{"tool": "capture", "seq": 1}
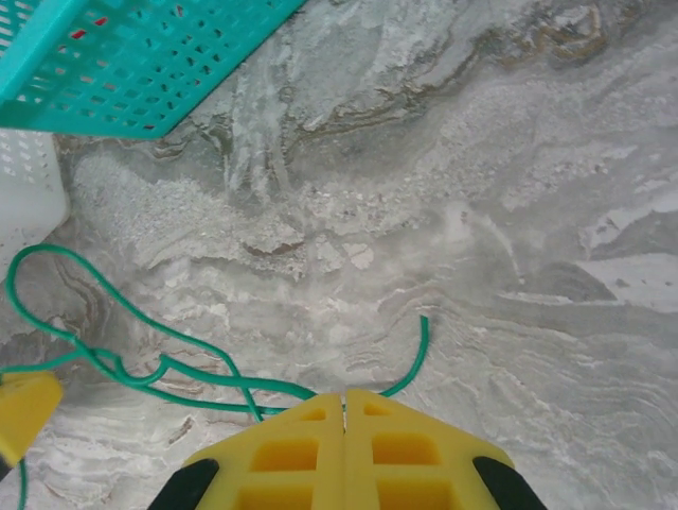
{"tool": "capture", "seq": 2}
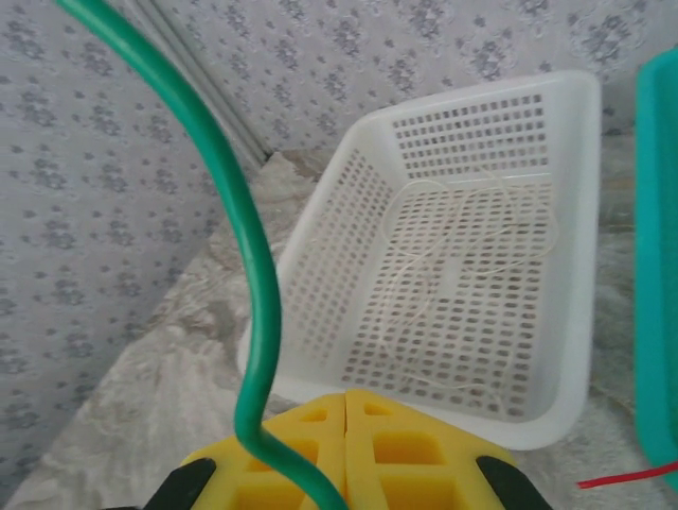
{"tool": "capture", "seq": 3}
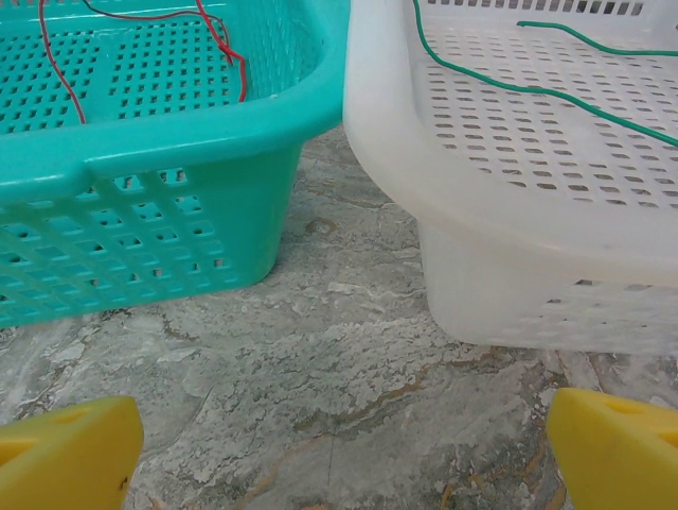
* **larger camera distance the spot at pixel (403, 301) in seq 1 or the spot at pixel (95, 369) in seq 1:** The spot at pixel (95, 369) in seq 1.
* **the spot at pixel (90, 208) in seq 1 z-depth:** 0.307 meters.
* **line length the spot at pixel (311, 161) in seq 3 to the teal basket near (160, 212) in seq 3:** 0.131 meters.
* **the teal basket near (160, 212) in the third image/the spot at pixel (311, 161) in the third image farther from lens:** The spot at pixel (311, 161) in the third image.
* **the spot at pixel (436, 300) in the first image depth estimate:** 0.174 meters.
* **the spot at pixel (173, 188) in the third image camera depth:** 0.101 meters.
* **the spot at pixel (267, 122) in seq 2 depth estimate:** 0.771 meters.
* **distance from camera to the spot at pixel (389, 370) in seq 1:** 0.181 meters.
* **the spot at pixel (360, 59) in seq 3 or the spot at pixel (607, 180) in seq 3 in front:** The spot at pixel (360, 59) in seq 3.
